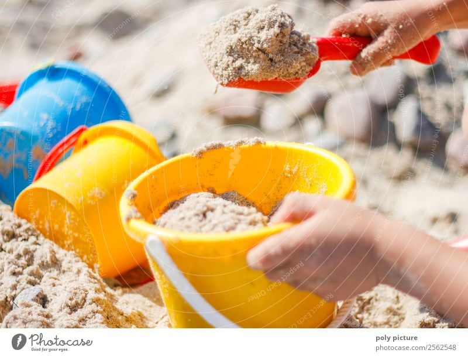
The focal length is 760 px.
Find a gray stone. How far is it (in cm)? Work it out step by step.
Pixel: (351, 115)
Edge pixels: (327, 102), (375, 129)
Size in pixels = sqrt((375 - 327)^2 + (129 - 102)^2) = 55 px
Real size ≈ 6.3 cm
Depth = focal length * real size / size in pixels = 760 * 6.3 / 55 = 87.1 cm
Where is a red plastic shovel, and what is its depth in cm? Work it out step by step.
Pixel: (340, 52)
Edge pixels: (226, 84), (438, 38)
Size in pixels = sqrt((438 - 226)^2 + (84 - 38)^2) = 217 px
Real size ≈ 18.1 cm
Depth = focal length * real size / size in pixels = 760 * 18.1 / 217 = 63.4 cm
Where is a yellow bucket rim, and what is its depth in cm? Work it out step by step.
Pixel: (267, 231)
Edge pixels: (124, 226), (353, 173)
Size in pixels = sqrt((353 - 124)^2 + (226 - 173)^2) = 235 px
Real size ≈ 15.3 cm
Depth = focal length * real size / size in pixels = 760 * 15.3 / 235 = 49.5 cm
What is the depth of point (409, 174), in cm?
82.4
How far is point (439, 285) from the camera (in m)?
0.51
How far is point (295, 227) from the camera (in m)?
0.48
